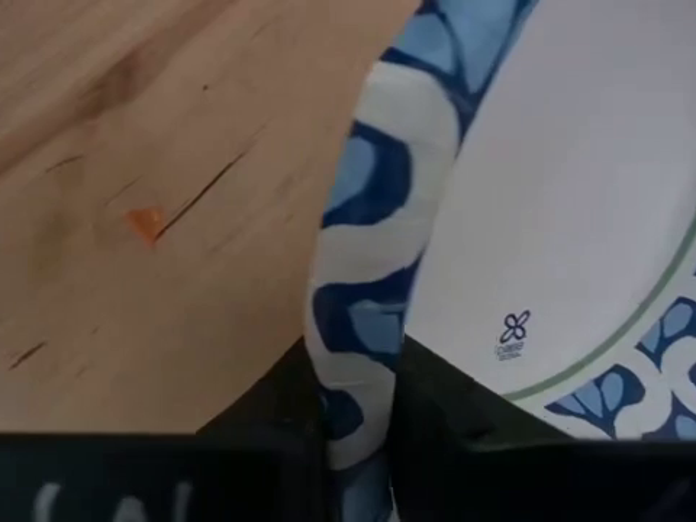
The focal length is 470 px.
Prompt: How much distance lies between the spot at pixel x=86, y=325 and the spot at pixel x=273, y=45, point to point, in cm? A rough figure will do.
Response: roughly 7 cm

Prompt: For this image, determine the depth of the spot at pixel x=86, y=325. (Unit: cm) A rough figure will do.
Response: roughly 9 cm

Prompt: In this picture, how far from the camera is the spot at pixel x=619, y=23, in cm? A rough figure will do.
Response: roughly 13 cm

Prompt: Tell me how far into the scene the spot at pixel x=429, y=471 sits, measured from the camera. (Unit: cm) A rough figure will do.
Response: roughly 7 cm

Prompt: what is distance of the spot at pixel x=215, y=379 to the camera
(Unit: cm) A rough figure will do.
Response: roughly 10 cm

